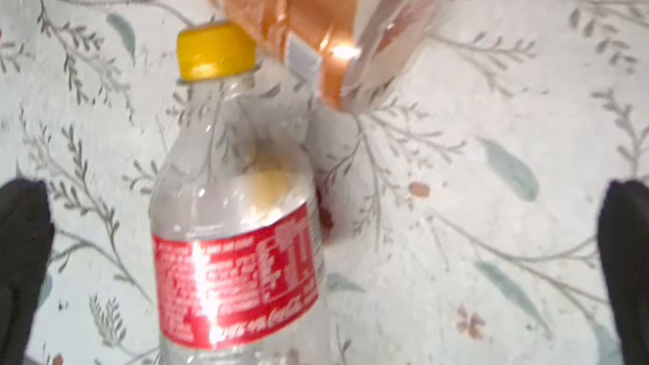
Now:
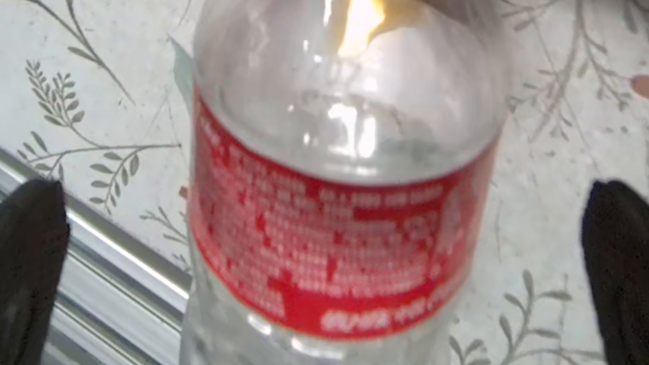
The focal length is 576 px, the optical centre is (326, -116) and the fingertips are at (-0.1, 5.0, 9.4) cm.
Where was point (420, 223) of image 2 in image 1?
[246, 261]
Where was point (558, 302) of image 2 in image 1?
out of view
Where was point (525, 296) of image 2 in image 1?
out of view
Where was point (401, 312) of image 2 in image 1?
[251, 325]
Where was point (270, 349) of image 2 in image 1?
out of view
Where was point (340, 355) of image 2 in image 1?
[226, 364]
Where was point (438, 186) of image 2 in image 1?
[251, 237]
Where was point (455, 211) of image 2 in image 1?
[267, 255]
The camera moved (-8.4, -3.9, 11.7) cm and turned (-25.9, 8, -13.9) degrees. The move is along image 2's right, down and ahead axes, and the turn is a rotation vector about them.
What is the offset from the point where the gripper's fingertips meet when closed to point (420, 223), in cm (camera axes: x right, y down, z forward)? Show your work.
In image 1: (246, 261)
Lens distortion: small
With the camera's turn undone = (246, 261) rotated by (25.9, -8, 13.9) degrees = (131, -68)
Parallax in y = -68 − 223 = -291 px
Pixels from centre = -68 − (-116) = 48 px
Depth = (focal length × move down − pixels from centre × move ahead) ÷ parallax = (576 × (-3.9) − 48 × 11.7) ÷ (-291) = (-2246.4 − 561.6) ÷ (-291) = -2808 ÷ (-291) = 9.6 cm
Right of the camera ≈ 1.6 cm
Down from the camera ≈ 5.3 cm
Offset = (right, down, depth) − fingertips = (1.6, 5.3, 9.6) − (-0.1, 5.0, 9.4) = (1.7, 0.3, 0.2) cm
Would closing now pinch that exact spot? yes
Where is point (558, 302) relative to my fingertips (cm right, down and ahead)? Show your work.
In image 1: out of view, so can't triangulate
Estimated depth ≈ 15.0 cm
Right of the camera ≈ 6.1 cm
Down from the camera ≈ 10.2 cm
Offset = (right, down, depth) − fingertips = (6.1, 10.2, 15.0) − (-0.1, 5.0, 9.4) = (6.2, 5.2, 5.6) cm
Would closing now pinch that exact spot? no
